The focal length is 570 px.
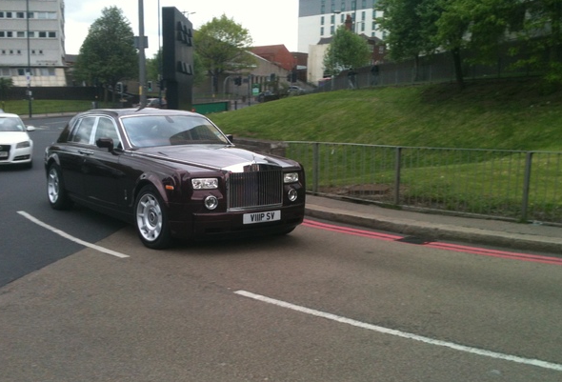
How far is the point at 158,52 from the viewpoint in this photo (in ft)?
231

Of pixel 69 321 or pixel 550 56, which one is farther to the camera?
pixel 550 56

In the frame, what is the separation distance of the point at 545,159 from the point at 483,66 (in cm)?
2305

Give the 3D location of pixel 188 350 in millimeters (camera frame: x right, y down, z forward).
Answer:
(-717, 1228, 4410)

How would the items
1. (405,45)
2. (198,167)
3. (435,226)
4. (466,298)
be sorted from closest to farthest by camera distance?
(466,298) → (198,167) → (435,226) → (405,45)

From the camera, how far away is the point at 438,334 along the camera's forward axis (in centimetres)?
479

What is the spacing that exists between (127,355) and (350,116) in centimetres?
2649

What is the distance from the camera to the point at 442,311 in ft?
17.7

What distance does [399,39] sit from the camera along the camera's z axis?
30.0 meters

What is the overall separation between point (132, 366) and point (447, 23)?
23.4m

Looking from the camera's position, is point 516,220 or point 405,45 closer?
point 516,220

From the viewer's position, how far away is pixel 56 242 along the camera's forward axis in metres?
8.01

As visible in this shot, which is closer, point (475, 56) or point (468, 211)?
point (468, 211)

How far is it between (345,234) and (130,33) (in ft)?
249

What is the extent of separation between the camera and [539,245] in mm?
7918

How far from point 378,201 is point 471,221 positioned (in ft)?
6.36

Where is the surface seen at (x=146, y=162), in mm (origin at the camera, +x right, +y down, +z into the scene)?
(-1841, -390, 7766)

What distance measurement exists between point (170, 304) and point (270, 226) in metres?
2.38

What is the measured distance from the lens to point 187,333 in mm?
4726

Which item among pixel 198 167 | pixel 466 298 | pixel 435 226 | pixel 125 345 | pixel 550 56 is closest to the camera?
pixel 125 345

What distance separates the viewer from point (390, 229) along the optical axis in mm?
9186

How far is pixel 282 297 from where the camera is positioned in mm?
5676

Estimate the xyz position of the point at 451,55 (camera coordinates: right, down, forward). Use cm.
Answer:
(933, -738, 3109)
